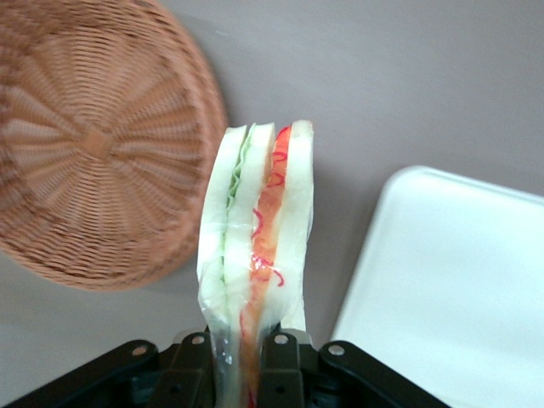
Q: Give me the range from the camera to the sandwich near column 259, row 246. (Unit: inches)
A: Around 5.5 inches
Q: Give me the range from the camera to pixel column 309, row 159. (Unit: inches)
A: Around 6.5 inches
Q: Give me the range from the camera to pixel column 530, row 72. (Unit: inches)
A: Around 11.3 inches
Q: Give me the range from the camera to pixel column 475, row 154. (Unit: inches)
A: Around 12.2 inches
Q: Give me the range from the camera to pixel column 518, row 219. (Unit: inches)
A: Around 12.6 inches
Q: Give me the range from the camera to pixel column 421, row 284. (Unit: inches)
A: Around 13.7 inches
